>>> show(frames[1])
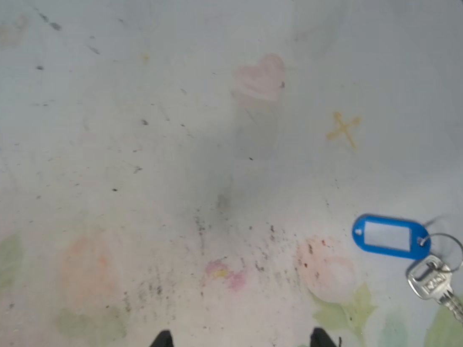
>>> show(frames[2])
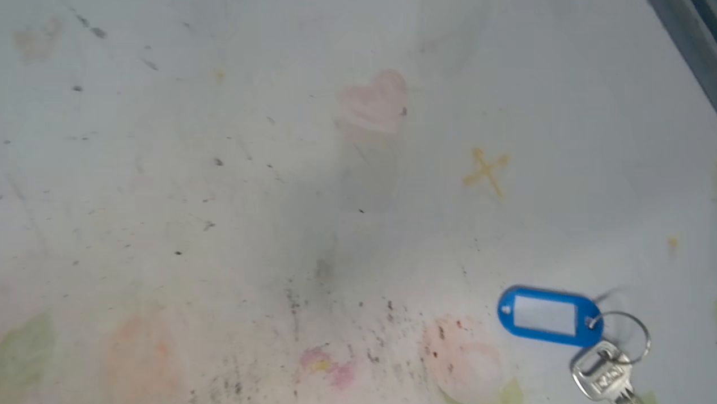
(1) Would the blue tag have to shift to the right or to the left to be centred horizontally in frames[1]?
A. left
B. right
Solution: A.
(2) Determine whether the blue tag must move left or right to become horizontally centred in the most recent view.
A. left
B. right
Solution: A.
